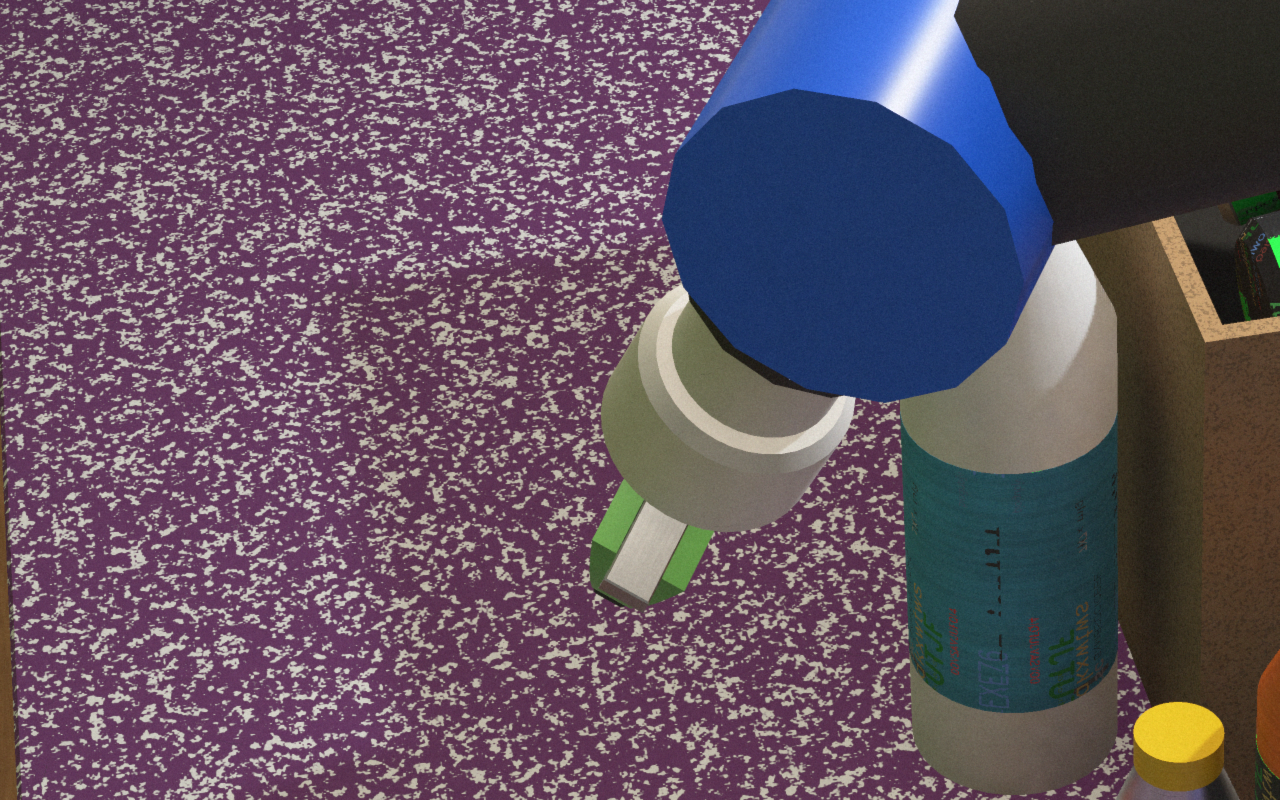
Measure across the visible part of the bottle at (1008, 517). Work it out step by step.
Physical size ≈ 7.5 cm
Edge pixels: (904, 519), (1117, 516)
Apparent size = √((1117 − 904)² + (519 − 516)²) = 213 px
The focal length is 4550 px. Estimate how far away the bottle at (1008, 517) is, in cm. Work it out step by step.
Distance from the camera = focal length × physical size ÷ apparent size = 4550 × 7.5 ÷ 213 = 160.2 cm
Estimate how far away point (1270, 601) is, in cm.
157.5
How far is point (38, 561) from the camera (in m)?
1.80
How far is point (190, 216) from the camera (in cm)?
198.0
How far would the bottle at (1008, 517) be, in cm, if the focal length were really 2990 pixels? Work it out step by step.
Distance from the camera = focal length × physical size ÷ apparent size = 2990 × 7.5 ÷ 213 = 105.3 cm
